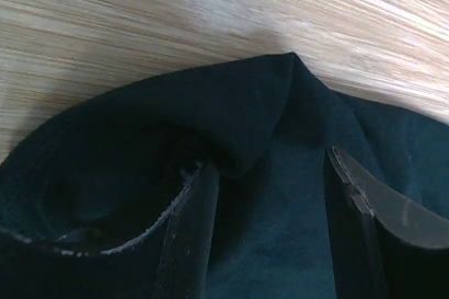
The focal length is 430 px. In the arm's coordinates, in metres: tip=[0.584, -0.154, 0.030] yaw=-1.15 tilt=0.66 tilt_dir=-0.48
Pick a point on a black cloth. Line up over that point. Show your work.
Black cloth: pixel (263, 119)
Spot straight below the gripper: (261, 141)
Gap right in the picture: about 0.002 m
Gap up in the picture: about 0.008 m
Picture right, in the arm's axes = (cos(yaw), sin(yaw)) = (cos(-1.15), sin(-1.15)) = (0.408, -0.913)
Picture up, in the arm's axes = (-sin(yaw), cos(yaw)) = (0.913, 0.408)
Move = gap right * picture right + gap up * picture up = 0.002 * (0.408, -0.913) + 0.008 * (0.913, 0.408) = (0.008, 0.001) m
Goal = tip + move = (0.584, -0.154) + (0.008, 0.001) = (0.592, -0.153) m
Length of the move = sqrt(0.008^2 + 0.001^2) = 0.008 m
Already lined up (within 0.02 m)? 0.008 < 0.02, so yes
